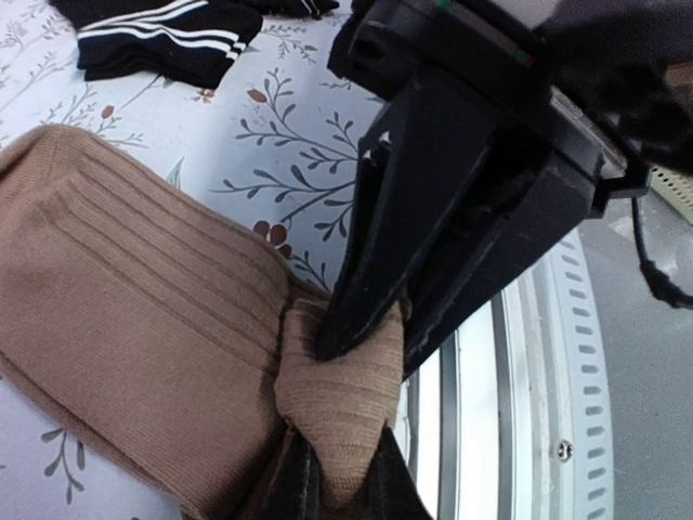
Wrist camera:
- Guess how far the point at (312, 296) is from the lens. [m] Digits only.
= 0.123
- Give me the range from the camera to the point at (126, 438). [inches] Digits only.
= 3.1
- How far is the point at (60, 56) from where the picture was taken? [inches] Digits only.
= 5.2
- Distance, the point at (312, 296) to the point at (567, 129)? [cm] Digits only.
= 9.2
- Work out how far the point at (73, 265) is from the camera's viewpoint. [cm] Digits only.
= 9.3
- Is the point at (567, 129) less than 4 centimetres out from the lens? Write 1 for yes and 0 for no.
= 0
